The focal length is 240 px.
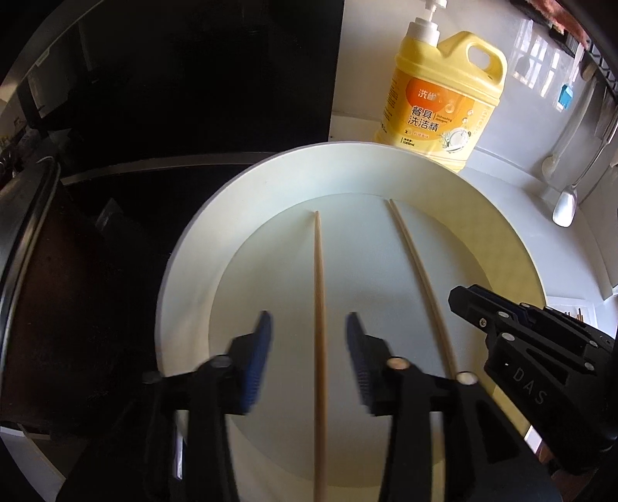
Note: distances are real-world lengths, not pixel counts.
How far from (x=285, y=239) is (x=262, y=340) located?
0.383 ft

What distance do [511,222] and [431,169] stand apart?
0.737 ft

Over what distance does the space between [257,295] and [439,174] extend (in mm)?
195

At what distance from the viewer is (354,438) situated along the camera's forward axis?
4.95 inches

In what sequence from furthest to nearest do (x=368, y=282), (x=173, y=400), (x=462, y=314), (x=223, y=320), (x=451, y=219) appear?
(x=451, y=219)
(x=368, y=282)
(x=223, y=320)
(x=462, y=314)
(x=173, y=400)

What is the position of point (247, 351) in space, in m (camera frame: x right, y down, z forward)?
(-0.024, 0.036, 0.084)

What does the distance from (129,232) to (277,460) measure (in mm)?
226

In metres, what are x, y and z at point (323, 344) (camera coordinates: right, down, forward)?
(0.010, 0.060, 0.159)

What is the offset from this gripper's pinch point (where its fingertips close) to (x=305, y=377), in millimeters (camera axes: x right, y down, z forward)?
(-2, 46, 17)

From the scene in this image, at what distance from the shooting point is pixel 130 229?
0.177 m

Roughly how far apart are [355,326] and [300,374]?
7.1 cm

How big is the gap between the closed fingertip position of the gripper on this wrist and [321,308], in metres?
0.042

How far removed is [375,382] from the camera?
0.072 meters

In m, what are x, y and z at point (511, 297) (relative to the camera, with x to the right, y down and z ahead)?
(0.193, 0.038, 0.162)

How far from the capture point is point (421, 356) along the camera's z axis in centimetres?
15.5

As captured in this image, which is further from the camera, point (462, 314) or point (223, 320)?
point (223, 320)

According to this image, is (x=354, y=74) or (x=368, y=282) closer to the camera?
(x=368, y=282)

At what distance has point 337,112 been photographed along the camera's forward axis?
299 mm

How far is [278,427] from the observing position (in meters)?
0.128

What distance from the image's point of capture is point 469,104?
0.584 ft

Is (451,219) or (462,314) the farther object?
(451,219)

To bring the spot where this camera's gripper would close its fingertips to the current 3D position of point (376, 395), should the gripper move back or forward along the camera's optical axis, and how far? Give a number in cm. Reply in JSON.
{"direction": "back", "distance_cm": 6.4}

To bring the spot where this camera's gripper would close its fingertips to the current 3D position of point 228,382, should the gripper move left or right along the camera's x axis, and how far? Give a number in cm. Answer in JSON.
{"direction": "left", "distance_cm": 2.8}

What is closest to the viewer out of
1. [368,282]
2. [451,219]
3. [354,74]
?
[368,282]

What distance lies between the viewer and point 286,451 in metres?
0.119

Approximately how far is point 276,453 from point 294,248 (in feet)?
0.525

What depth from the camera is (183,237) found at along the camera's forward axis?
0.424 ft
